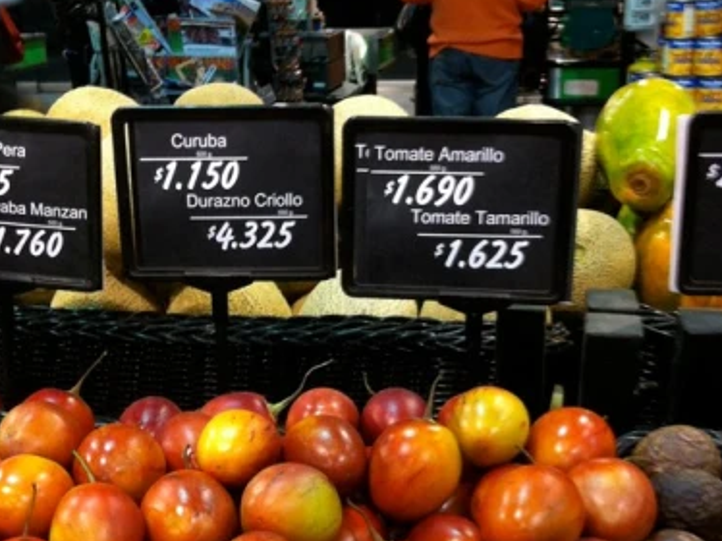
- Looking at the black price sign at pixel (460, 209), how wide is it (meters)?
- 0.127 m.
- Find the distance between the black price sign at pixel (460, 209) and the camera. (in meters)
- 1.035 m.
